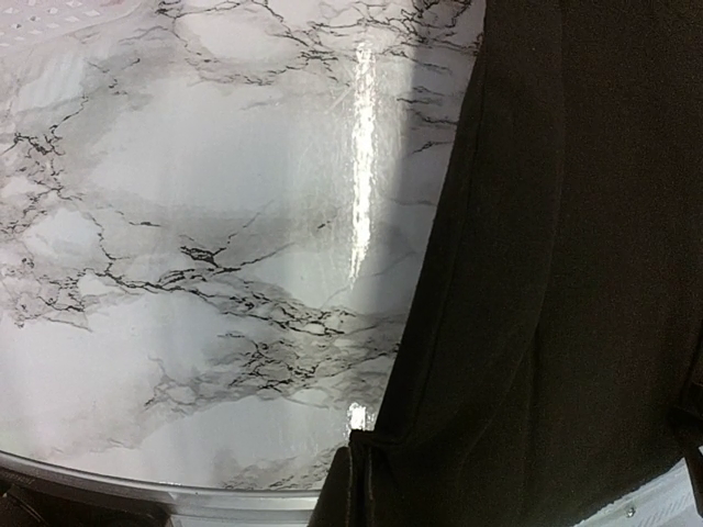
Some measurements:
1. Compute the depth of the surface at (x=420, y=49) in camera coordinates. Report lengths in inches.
5.4 inches.
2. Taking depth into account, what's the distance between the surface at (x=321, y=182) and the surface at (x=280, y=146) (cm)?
2.1 centimeters.
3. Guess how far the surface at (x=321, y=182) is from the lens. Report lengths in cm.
13.7 centimeters.
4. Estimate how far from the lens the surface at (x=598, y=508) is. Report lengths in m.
0.173 meters.
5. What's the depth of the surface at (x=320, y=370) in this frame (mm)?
143 millimeters.
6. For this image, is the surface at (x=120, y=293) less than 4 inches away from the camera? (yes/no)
No.
